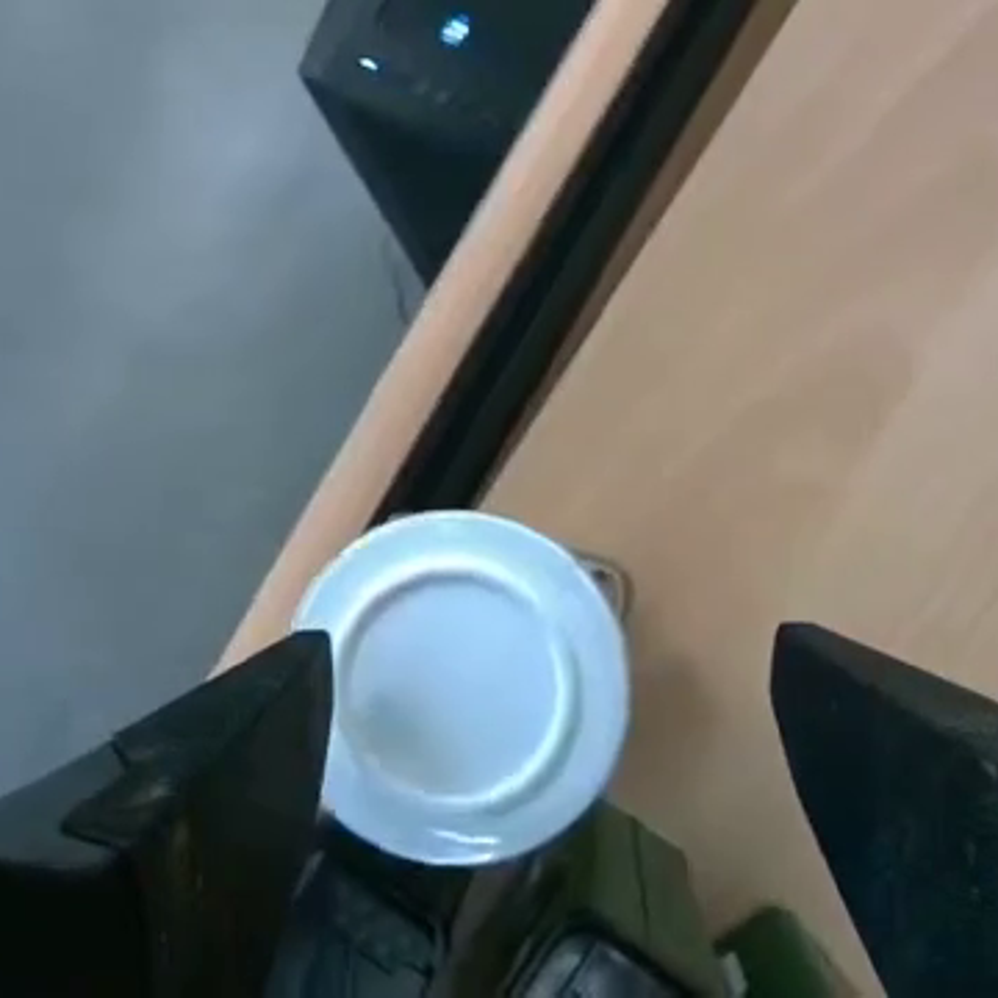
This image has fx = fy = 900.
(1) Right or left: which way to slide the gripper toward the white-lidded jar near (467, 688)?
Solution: Left
